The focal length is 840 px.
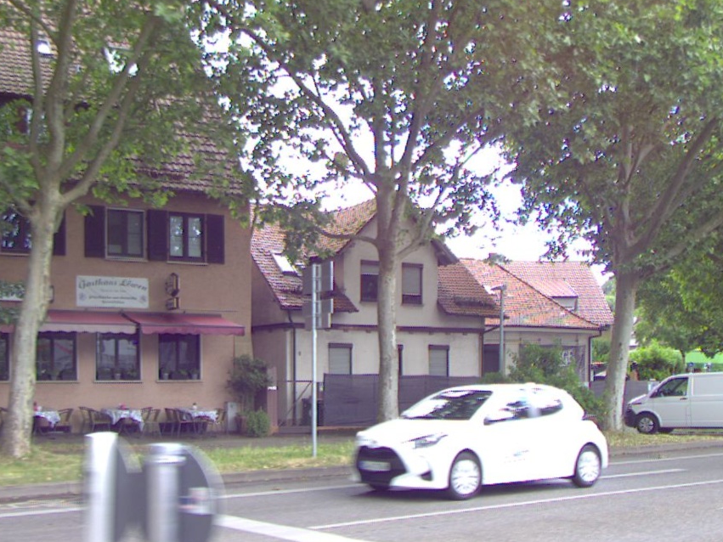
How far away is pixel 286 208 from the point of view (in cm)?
1817

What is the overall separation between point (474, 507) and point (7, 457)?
792 cm

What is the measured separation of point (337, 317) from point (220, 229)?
4835 mm

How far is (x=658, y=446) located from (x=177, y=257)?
1311 cm

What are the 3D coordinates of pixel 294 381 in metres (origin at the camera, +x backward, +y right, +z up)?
(-25.46, -2.09, -3.22)

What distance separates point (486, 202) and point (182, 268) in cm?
839

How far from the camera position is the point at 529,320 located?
38509mm

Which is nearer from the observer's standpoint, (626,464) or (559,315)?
(626,464)

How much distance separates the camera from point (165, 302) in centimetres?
2283

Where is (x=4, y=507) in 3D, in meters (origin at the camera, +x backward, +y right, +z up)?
(-9.51, -4.34, -2.74)

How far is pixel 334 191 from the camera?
2073 cm

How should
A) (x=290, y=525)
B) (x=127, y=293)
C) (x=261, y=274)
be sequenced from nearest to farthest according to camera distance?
(x=290, y=525) → (x=127, y=293) → (x=261, y=274)

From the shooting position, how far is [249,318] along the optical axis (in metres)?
27.1

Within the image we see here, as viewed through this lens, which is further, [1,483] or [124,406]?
[124,406]

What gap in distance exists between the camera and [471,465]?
11.1 m

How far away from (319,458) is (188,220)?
1097 centimetres

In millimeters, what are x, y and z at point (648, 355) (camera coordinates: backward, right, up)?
(-50564, 16322, -4800)

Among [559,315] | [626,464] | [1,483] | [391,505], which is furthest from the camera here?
[559,315]

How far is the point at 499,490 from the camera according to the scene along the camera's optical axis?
441 inches

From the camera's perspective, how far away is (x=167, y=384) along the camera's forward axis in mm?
22804

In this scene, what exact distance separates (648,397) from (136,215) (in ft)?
57.0

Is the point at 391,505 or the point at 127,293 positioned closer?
the point at 391,505

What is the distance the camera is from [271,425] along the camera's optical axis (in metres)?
23.0
